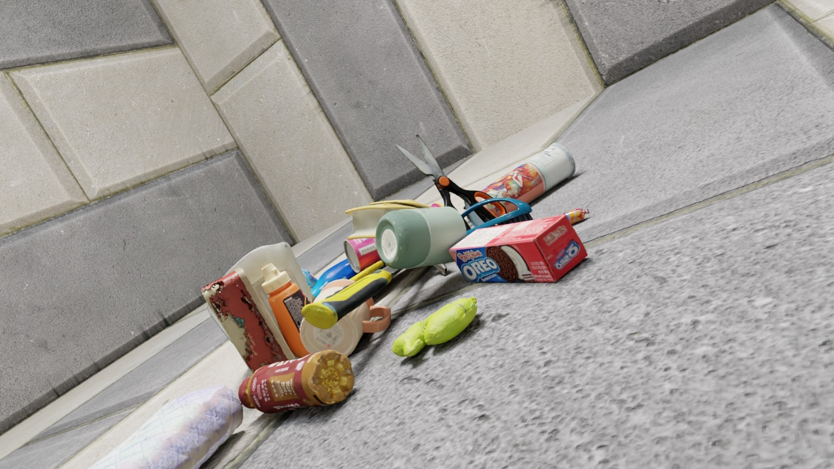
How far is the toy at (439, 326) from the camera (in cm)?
64.8
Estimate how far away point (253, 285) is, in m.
0.964
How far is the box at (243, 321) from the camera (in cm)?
82.9
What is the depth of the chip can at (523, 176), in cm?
108.9
